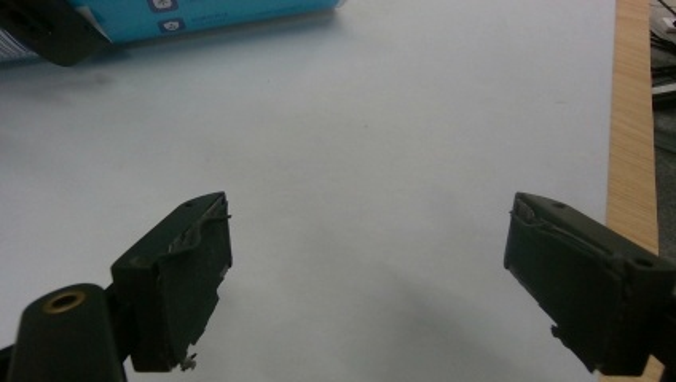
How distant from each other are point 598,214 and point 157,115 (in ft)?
0.68

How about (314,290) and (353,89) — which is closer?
(314,290)

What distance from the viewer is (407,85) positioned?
18.7 cm

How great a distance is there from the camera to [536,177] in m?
0.17

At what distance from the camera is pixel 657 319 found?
0.204ft

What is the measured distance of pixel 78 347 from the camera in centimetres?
4.8

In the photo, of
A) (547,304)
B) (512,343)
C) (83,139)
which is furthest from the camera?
(83,139)

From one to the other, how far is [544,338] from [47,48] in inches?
9.23

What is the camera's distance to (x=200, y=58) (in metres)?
0.18

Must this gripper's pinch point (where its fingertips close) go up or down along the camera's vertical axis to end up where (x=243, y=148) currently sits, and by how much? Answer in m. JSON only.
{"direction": "up", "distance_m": 0.025}

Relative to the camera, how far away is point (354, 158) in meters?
0.16

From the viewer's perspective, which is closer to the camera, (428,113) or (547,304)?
(547,304)

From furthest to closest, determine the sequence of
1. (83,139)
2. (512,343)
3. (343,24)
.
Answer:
(343,24) > (83,139) > (512,343)

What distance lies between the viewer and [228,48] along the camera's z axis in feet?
0.61

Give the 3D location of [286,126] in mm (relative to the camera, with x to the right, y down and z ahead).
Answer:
(-24, -30, 163)

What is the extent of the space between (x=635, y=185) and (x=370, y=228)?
6.45 inches

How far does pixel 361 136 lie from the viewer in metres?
0.17

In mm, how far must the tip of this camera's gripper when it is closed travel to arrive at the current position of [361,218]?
31

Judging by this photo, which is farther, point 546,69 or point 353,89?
point 546,69

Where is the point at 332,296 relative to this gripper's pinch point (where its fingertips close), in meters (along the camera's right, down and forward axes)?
(-0.011, 0.032, 0.014)

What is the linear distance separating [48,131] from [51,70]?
3.9 cm

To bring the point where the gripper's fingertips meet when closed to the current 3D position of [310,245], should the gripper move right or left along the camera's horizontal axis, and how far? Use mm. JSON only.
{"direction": "left", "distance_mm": 19}

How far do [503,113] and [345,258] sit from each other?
120 mm

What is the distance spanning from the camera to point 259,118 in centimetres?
16.4

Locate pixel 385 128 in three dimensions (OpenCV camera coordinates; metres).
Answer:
(0.023, -0.031, 0.170)

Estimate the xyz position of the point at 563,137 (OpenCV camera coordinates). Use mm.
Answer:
(119, -28, 181)
